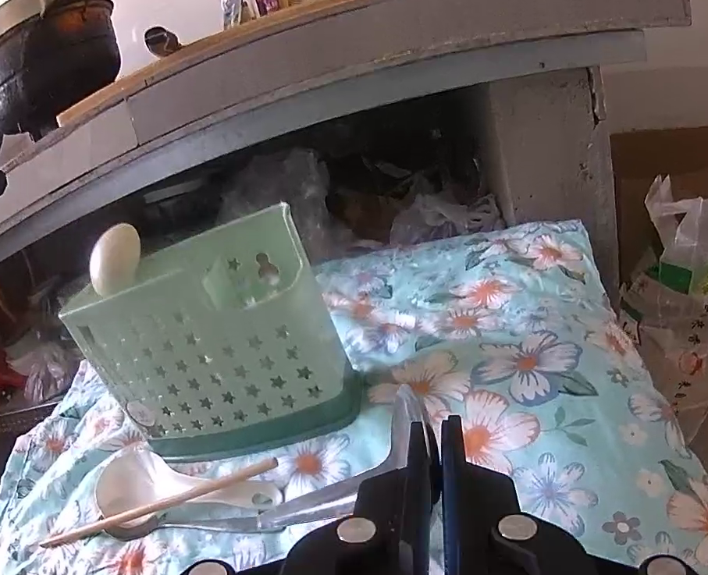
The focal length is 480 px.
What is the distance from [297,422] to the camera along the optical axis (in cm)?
31.1

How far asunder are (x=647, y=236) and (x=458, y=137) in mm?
344

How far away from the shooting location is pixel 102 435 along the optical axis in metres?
0.387

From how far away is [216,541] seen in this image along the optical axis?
0.259 metres

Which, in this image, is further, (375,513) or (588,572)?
(375,513)

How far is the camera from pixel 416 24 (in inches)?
15.74

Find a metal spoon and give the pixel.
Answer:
(347, 490)

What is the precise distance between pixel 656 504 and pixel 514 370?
12.7 cm

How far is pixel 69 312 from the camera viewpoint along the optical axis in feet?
0.949

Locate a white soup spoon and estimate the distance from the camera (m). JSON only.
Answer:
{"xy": [147, 486], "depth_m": 0.316}

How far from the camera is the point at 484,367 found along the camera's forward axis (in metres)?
0.298

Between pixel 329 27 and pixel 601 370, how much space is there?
0.377 meters

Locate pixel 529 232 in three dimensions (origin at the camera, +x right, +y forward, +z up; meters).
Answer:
(0.184, 0.483, 0.061)

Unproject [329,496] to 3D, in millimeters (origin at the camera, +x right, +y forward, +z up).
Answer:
(-17, 255, -118)

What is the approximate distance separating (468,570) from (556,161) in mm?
513

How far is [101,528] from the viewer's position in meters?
0.290

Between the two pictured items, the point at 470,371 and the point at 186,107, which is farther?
the point at 186,107

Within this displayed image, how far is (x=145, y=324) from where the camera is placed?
28.0 centimetres

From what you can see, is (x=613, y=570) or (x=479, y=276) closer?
(x=613, y=570)
